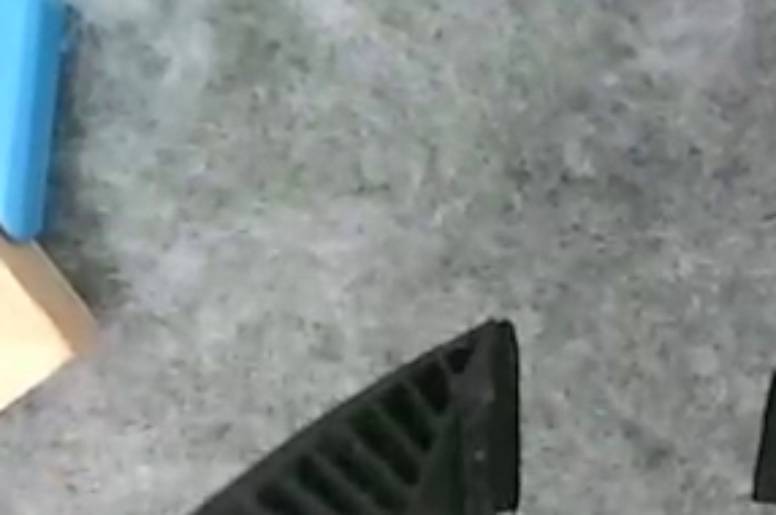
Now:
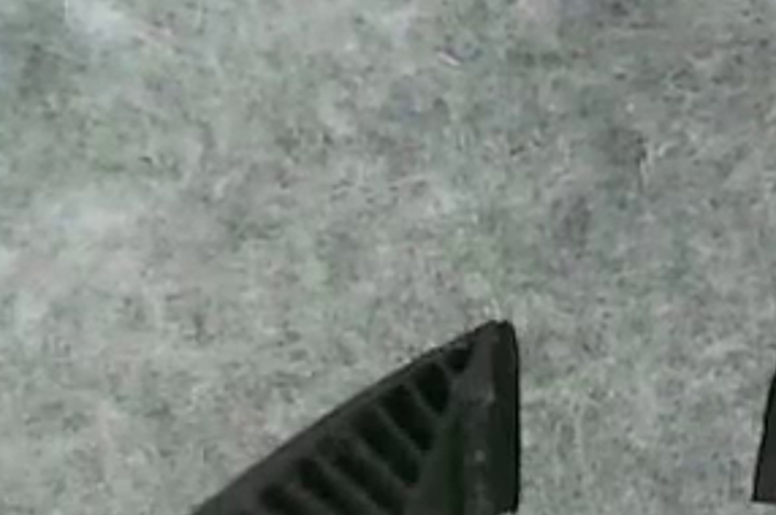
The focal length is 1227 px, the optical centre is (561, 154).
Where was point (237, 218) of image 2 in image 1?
[451, 252]
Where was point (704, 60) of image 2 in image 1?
out of view
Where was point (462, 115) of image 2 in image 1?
[717, 168]
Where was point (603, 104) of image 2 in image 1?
out of view
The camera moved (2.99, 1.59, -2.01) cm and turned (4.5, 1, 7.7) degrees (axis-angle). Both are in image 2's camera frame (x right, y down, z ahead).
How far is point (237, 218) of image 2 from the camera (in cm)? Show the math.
Match in image 1: (451, 252)
Lens distortion: small
Corrected for the turn = (451, 252) rotated by (-4.5, -1, -7.7) degrees = (449, 365)
Disparity in x = 449 − 237 = 212 px
Pixels from centre = 449 − 561 = -112 px
Depth = (focal length × move right − pixels from centre × move ahead) ÷ disparity = (1227 × 2.99 − (-112) × (-2.01)) ÷ 212 = (3668.73 − 225.12) ÷ 212 = 3443.61 ÷ 212 = 16.2 cm
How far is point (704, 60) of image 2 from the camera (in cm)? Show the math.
Match in image 1: out of view, so can't triangulate
Estimated depth ≈ 16.7 cm
